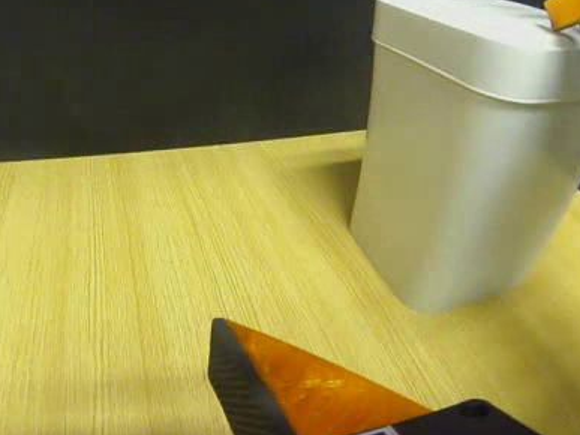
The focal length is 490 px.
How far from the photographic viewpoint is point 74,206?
519 millimetres

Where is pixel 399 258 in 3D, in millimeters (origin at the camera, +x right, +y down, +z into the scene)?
(110, 48, 468)

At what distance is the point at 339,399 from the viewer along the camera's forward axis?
11.2 centimetres

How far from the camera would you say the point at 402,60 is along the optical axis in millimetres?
400

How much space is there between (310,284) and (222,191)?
18.8cm

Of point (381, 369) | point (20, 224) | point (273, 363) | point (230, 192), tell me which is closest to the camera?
point (273, 363)

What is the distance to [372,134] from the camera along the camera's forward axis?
1.592 feet

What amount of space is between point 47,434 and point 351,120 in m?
0.581

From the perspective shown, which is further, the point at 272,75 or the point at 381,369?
the point at 272,75

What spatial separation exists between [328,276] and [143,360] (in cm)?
20.7

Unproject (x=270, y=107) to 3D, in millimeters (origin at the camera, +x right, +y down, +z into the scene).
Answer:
(-22, -162, 623)

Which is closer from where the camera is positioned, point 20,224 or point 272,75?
point 20,224

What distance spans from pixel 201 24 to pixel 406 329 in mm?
424

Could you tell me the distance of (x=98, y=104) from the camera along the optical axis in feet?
1.708

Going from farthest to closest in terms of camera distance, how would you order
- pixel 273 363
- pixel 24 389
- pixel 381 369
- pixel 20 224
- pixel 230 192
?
pixel 230 192 > pixel 20 224 > pixel 381 369 > pixel 24 389 > pixel 273 363

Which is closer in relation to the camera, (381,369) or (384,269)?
(381,369)

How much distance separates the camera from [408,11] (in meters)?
0.367

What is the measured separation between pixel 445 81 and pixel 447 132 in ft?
0.144

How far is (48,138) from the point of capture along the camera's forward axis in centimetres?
52.9

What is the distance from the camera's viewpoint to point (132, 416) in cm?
33.1

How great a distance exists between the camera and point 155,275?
0.460 m

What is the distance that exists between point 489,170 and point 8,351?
41.9 centimetres

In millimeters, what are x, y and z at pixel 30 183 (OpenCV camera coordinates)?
(-320, -41, 533)
